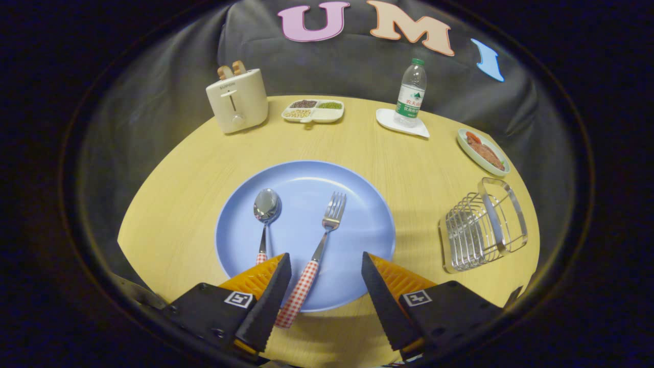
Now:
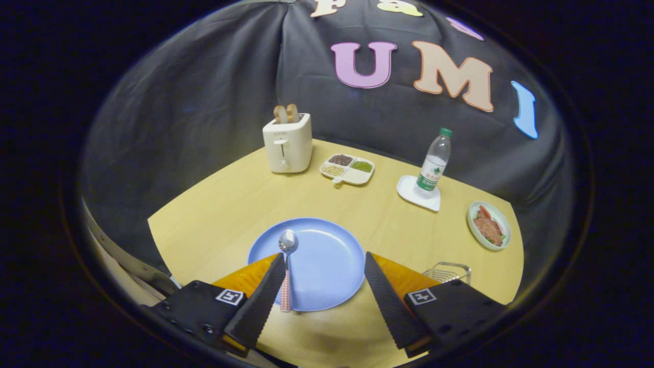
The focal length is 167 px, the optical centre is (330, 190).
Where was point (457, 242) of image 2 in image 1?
[461, 167]
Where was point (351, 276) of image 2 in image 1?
[375, 220]
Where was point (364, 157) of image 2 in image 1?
[329, 98]
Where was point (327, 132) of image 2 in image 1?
[283, 89]
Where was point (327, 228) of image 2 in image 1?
[315, 168]
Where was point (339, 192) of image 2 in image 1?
[311, 133]
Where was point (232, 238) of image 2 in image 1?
[196, 219]
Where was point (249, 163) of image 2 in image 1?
[200, 135]
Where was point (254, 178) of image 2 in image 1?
[208, 145]
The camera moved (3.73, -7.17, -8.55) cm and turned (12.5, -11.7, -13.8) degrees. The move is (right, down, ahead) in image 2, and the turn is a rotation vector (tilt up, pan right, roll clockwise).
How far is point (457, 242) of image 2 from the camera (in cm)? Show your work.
In image 1: (461, 167)
Lens distortion: too large to triangulate
Estimated depth: about 31.1 cm
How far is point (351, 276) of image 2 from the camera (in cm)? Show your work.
In image 1: (375, 220)
Lens distortion: too large to triangulate
Estimated depth: about 25.1 cm
